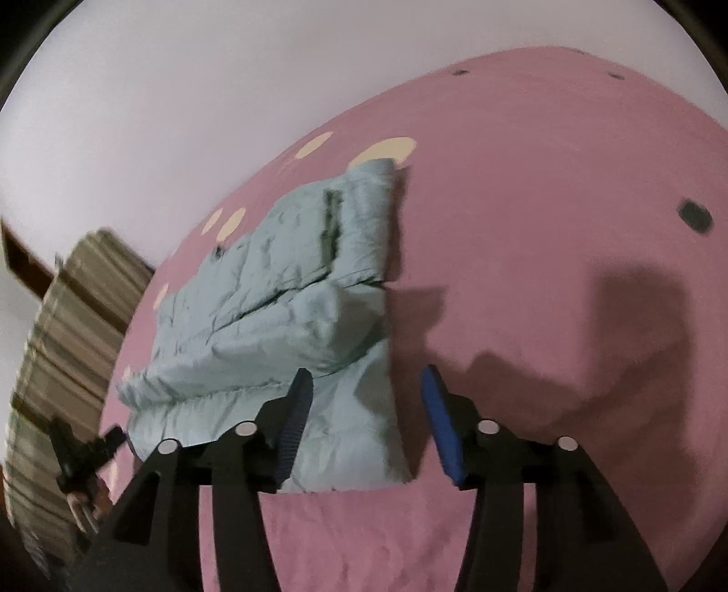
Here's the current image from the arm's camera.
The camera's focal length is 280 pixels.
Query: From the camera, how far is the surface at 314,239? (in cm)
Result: 23.7 cm, roughly.
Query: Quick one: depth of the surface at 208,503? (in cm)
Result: Approximately 14.9 cm.
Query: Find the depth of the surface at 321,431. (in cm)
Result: Somewhere near 14.2 cm.
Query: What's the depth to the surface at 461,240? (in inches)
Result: Approximately 7.7 in.
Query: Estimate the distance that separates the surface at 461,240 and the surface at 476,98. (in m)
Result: About 0.315 m.
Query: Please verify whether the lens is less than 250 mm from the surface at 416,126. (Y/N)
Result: N
